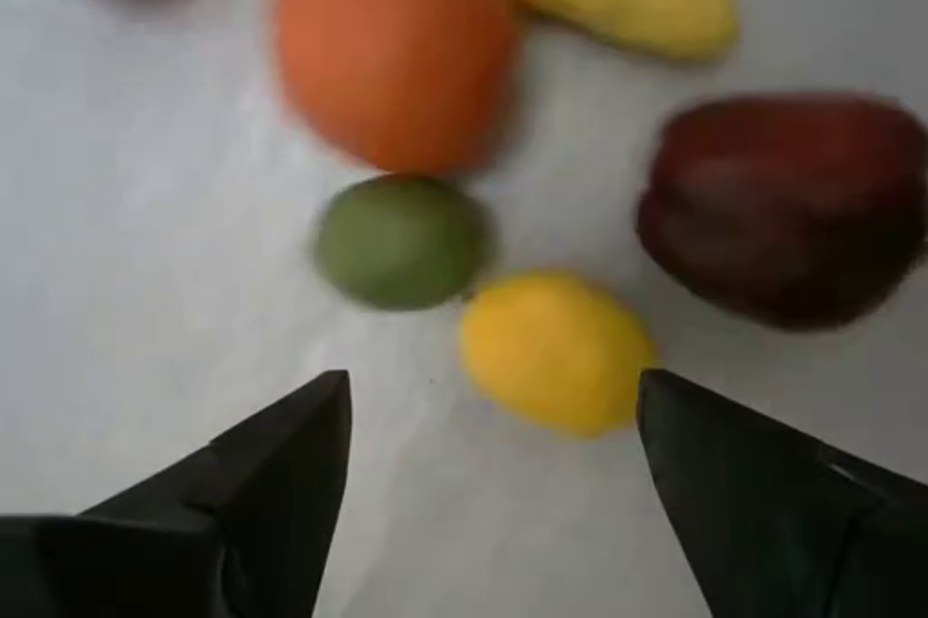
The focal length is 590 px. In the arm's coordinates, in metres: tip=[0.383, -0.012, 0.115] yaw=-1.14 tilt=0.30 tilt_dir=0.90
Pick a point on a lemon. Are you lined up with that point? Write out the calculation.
Lemon: at (557, 356)
Where the gripper would land: (507, 344)
Offset right in the image ≈ 0.015 m
Offset up in the image ≈ -0.003 m
Image right, in the arm's axes = (cos(yaw), sin(yaw)) = (cos(-1.14), sin(-1.14)) = (0.418, -0.909)
Image up, in the arm's axes = (-sin(yaw), cos(yaw)) = (0.909, 0.418)
Move = offset right × image right + offset up × image up = 0.015 × (0.418, -0.909) + (-0.003) × (0.909, 0.418) = (0.004, -0.015) m
Goal = tip + move = (0.383, -0.012) + (0.004, -0.015) = (0.387, -0.027) m
Distance to move = √(0.004² + (-0.015)²) = 0.016 m
Lined up (within 0.02 m)? 0.016 < 0.02, so yes
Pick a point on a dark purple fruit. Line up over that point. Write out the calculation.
Dark purple fruit: at (783, 211)
Where the gripper would land: (507, 344)
Offset right in the image ≈ 0.068 m
Offset up in the image ≈ 0.037 m
Image right, in the arm's axes = (cos(yaw), sin(yaw)) = (cos(-1.14), sin(-1.14)) = (0.418, -0.909)
Image up, in the arm's axes = (-sin(yaw), cos(yaw)) = (0.909, 0.418)
Move = offset right × image right + offset up × image up = 0.068 × (0.418, -0.909) + 0.037 × (0.909, 0.418) = (0.062, -0.046) m
Goal = tip + move = (0.383, -0.012) + (0.062, -0.046) = (0.445, -0.058) m
Distance to move = √(0.062² + (-0.046)²) = 0.077 m
Already lined up (within 0.02 m)? 0.077 ≥ 0.02, so no
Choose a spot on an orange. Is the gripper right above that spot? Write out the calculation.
Orange: at (396, 35)
Where the gripper would land: (507, 344)
Offset right in the image ≈ -0.026 m
Offset up in the image ≈ 0.081 m
Image right, in the arm's axes = (cos(yaw), sin(yaw)) = (cos(-1.14), sin(-1.14)) = (0.418, -0.909)
Image up, in the arm's axes = (-sin(yaw), cos(yaw)) = (0.909, 0.418)
Move = offset right × image right + offset up × image up = -0.026 × (0.418, -0.909) + 0.081 × (0.909, 0.418) = (0.063, 0.057) m
Goal = tip + move = (0.383, -0.012) + (0.063, 0.057) = (0.446, 0.045) m
Distance to move = √(0.063² + 0.057²) = 0.085 m
Lined up (within 0.02 m)? 0.085 ≥ 0.02, so no
